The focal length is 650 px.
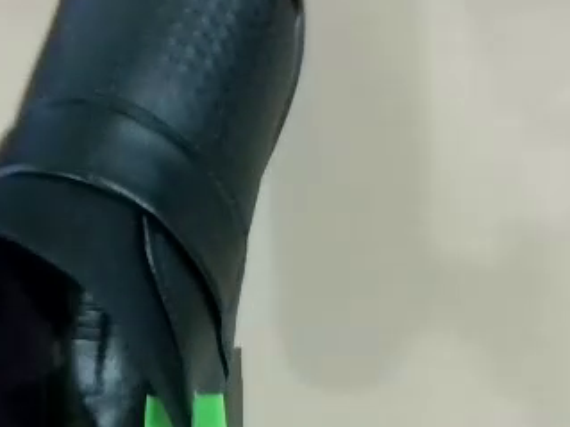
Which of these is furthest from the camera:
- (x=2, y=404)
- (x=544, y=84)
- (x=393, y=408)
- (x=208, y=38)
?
(x=393, y=408)

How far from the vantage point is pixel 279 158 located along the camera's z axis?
0.39 m

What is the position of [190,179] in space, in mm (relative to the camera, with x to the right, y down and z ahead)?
(-20, -7, 139)

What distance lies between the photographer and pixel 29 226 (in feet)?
0.40

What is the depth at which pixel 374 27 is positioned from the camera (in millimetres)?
368

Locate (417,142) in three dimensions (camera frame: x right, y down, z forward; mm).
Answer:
(77, -41, 368)

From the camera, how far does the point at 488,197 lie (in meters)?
0.36

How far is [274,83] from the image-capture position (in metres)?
0.17

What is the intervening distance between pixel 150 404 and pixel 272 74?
0.300 ft

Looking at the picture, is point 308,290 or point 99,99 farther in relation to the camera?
point 308,290

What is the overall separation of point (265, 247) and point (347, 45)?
0.13 metres

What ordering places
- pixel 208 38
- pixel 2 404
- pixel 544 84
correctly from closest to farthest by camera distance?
pixel 2 404
pixel 208 38
pixel 544 84

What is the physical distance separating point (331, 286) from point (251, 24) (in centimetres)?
23.5

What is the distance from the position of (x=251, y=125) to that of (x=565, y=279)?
0.27m

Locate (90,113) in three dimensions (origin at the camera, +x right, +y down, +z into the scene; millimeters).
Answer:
(-42, -22, 135)

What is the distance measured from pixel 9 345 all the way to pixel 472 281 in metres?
0.29

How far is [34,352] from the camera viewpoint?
14.2 centimetres

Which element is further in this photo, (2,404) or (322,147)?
(322,147)

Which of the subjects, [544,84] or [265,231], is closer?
[544,84]

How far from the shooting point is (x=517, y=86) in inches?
13.91

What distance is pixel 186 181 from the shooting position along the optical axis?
0.452ft

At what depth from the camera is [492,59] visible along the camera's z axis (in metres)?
0.35

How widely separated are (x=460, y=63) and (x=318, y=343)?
185 mm
